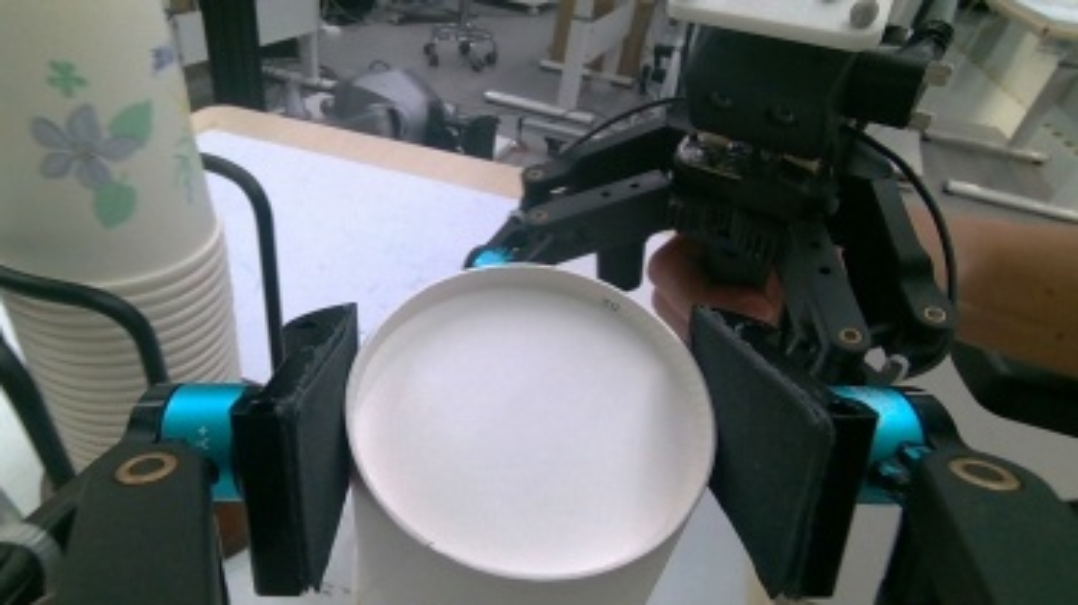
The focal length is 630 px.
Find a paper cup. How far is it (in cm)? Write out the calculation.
Pixel: (528, 410)
Endpoints: (355, 478), (704, 478)
Size in the image = 704 − 355 = 349 px
Real size ≈ 4.7 cm
Depth = focal length × real size / size in the image = 630 × 4.7 / 349 = 8.5 cm
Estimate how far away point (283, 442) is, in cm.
7.4
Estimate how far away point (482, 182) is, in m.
0.59
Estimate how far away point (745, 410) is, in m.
0.09
